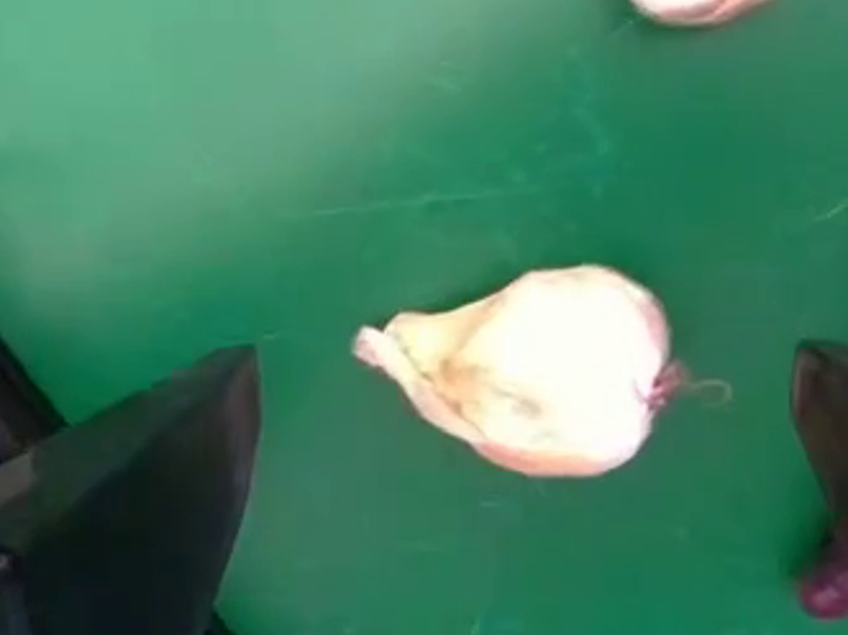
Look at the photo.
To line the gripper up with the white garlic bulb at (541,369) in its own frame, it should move 1 centimeter to the right and 2 centimeters down.
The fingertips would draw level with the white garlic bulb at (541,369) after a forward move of 4 centimeters.
